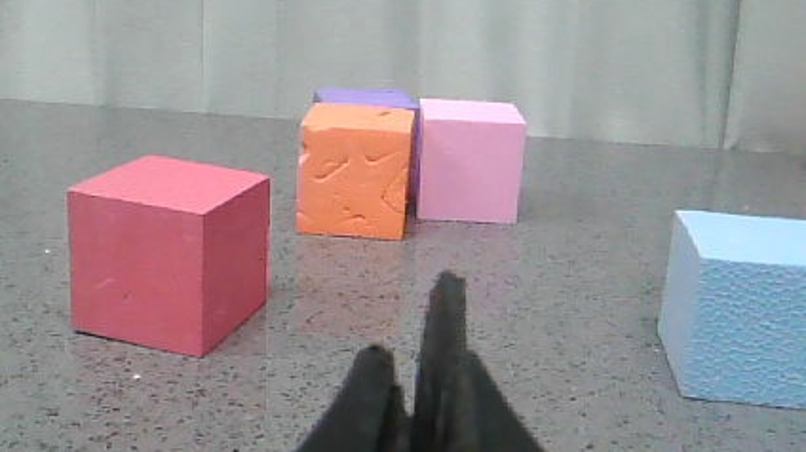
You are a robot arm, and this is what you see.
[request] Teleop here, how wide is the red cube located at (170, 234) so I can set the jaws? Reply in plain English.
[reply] My estimate is 0.080 m.
